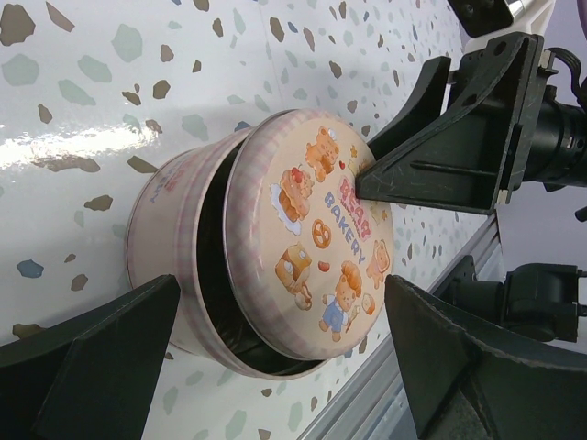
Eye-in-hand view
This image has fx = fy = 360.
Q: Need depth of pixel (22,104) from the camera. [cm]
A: 15.7
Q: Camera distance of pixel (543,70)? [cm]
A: 19.7
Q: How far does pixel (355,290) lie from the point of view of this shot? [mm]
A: 195
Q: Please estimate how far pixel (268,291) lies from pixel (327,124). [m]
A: 0.096
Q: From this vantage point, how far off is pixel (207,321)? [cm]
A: 14.0
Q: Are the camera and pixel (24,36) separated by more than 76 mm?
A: Yes.
